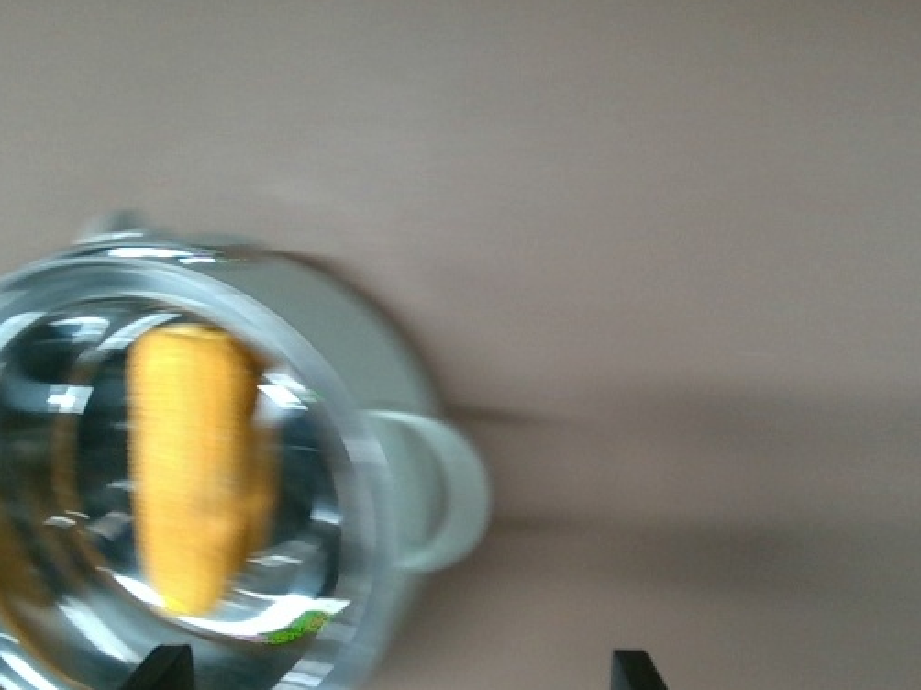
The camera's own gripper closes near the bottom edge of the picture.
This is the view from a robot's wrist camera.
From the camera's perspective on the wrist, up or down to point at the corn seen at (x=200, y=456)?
up
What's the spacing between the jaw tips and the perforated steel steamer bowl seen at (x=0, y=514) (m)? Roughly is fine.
0.30 m
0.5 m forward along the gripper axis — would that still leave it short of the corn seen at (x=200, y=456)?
no
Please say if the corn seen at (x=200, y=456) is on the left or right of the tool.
left
